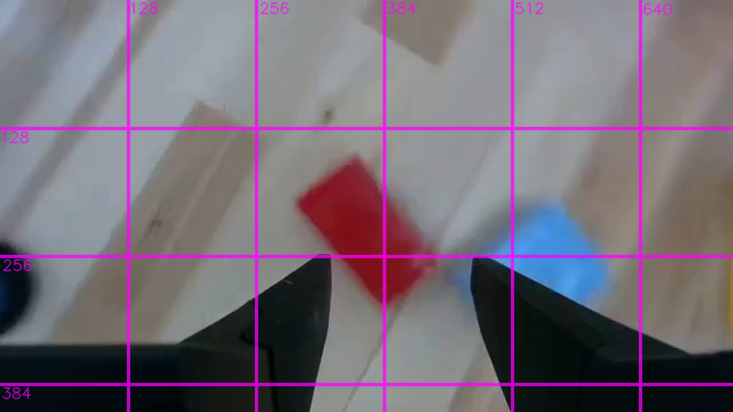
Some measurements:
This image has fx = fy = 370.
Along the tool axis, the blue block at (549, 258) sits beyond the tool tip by 1.7 in.
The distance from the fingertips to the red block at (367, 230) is 2.1 in.
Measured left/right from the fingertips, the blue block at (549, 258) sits 2.6 in to the right.
